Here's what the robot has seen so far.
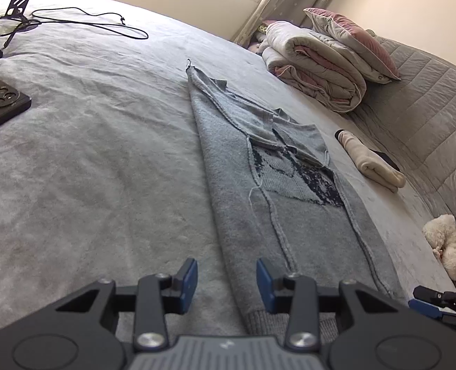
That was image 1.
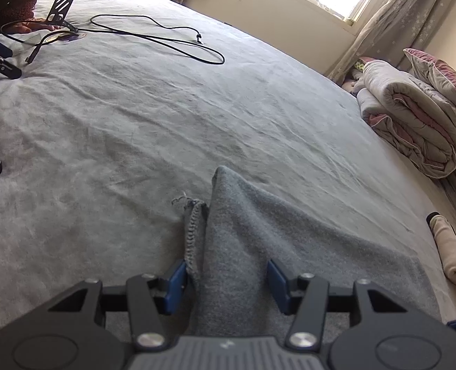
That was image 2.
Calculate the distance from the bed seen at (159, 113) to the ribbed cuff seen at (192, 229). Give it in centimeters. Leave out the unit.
19

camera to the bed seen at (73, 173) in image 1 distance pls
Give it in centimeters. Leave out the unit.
18

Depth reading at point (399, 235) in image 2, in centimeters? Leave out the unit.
38

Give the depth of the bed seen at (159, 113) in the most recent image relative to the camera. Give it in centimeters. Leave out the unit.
31

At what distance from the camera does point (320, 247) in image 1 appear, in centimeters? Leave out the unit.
27

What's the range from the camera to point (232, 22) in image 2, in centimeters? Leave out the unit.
211

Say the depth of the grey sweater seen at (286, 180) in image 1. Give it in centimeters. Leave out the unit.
35

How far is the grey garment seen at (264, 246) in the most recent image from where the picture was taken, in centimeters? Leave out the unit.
17

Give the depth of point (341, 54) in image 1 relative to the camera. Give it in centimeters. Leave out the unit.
107

